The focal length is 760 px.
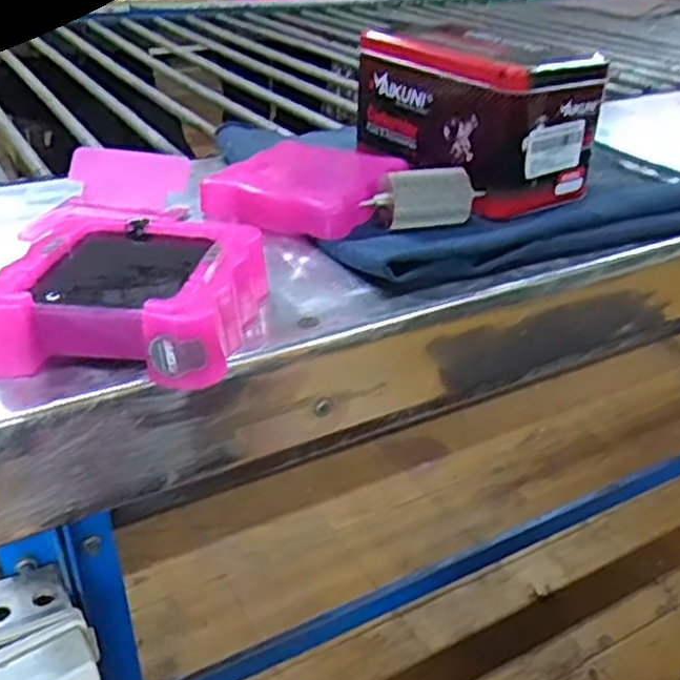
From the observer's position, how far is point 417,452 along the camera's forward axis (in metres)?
1.454

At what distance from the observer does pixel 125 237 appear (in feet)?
1.322

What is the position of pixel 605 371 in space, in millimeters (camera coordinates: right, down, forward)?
(518, 61, 1472)

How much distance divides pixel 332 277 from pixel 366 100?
196 millimetres

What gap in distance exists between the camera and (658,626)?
1.044m

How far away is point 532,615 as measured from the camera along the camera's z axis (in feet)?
3.603

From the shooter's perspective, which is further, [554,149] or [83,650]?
[83,650]

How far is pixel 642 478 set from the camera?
124.1 cm

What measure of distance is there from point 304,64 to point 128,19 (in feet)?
1.295

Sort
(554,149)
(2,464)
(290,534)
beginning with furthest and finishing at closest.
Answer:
1. (290,534)
2. (554,149)
3. (2,464)

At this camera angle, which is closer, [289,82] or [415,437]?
[289,82]

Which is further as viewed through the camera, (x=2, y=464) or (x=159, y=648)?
(x=159, y=648)

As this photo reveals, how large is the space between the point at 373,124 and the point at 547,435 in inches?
39.22

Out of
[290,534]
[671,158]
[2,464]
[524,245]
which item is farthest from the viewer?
[290,534]

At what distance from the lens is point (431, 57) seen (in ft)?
1.629

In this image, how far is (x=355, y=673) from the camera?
104.7cm

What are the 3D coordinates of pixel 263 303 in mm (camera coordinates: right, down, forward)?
(-40, -19, 401)

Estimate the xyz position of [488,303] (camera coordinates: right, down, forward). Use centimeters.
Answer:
(8.2, -2.0, 41.8)

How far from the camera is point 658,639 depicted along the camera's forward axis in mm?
1028

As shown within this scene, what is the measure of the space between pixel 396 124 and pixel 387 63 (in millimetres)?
41

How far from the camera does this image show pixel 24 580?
2.225ft

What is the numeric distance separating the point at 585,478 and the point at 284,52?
920 millimetres

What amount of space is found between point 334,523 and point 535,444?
1.414 feet
